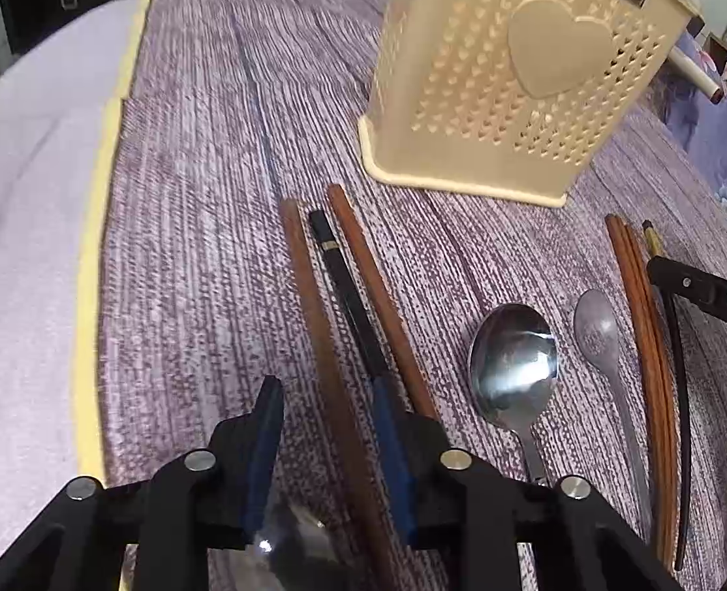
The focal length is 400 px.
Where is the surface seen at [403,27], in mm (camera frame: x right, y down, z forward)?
(19, -110, 139)

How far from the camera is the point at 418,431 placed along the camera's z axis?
8.9cm

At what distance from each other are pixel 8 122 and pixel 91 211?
5.49 inches

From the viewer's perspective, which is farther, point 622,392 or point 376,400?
point 622,392

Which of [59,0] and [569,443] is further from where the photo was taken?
[59,0]

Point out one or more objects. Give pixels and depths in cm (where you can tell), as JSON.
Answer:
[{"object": "cream perforated utensil holder", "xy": [510, 55], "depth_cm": 13.9}, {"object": "round tabletop", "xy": [211, 120], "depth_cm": 20.6}, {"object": "yellow band", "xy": [92, 262]}]

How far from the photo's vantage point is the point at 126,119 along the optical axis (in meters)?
0.194

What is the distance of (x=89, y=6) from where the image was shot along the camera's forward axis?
0.446m

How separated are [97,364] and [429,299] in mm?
138

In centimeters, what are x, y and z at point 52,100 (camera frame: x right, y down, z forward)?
(-21.5, -13.7, 19.2)

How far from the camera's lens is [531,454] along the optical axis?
0.141 meters

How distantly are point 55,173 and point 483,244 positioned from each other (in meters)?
0.232

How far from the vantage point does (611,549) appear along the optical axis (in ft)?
0.166

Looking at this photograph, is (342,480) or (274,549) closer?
(274,549)

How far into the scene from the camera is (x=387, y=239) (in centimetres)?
18.3

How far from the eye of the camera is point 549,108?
16.5 cm

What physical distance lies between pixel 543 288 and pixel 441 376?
78 mm

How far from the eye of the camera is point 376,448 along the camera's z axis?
0.134 meters
